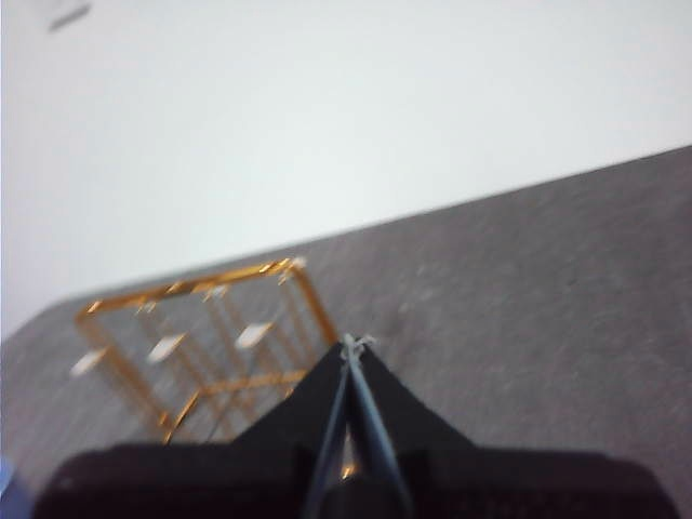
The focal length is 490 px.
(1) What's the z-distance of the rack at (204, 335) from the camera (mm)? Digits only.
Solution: 685
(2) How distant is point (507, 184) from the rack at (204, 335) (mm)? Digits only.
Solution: 508
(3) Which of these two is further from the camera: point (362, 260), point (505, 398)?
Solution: point (362, 260)
